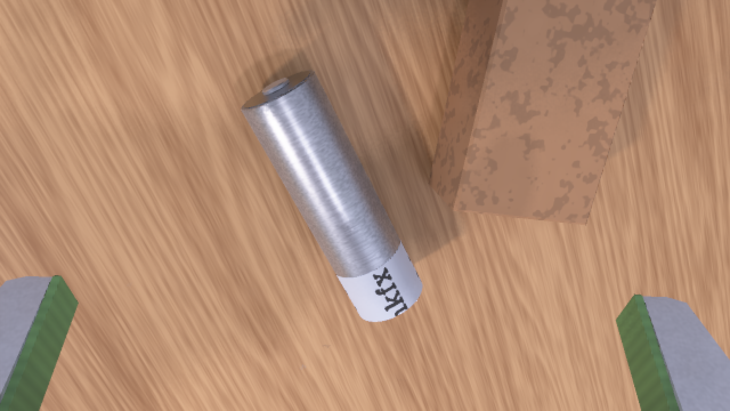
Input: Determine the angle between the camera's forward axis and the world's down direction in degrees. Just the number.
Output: 23
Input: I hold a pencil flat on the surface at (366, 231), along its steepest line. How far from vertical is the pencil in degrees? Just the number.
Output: 71
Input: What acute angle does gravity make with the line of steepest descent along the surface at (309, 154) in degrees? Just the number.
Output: 88
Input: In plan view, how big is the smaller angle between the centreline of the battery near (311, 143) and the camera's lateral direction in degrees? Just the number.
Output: 64
